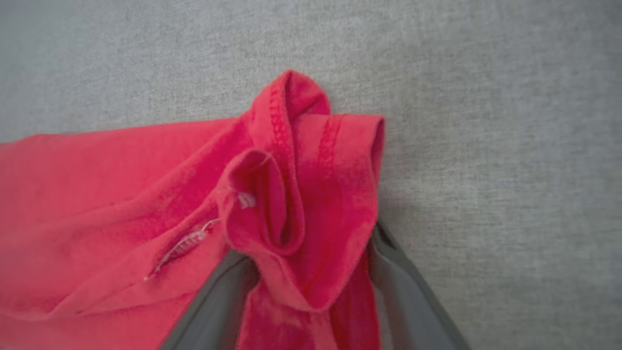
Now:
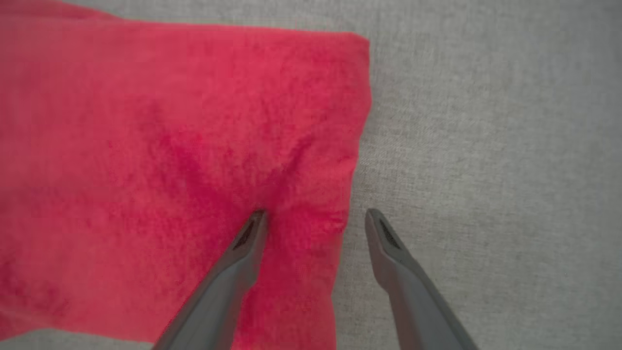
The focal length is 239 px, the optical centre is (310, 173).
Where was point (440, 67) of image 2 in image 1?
[509, 23]
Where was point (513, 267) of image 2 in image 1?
out of view
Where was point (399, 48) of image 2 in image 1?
[448, 18]
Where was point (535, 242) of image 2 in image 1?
out of view
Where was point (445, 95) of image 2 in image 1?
[527, 53]
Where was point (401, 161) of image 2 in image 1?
[490, 151]
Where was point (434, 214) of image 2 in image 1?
[560, 211]
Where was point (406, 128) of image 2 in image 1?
[486, 108]
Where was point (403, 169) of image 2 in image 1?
[497, 160]
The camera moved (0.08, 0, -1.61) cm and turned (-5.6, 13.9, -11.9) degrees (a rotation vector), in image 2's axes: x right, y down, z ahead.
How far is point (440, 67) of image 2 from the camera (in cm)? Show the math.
In image 1: (509, 23)
Lens distortion: too large to triangulate
Estimated depth ≈ 11.4 cm
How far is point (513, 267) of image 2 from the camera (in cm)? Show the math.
In image 1: out of view, so can't triangulate
Estimated depth ≈ 11.1 cm
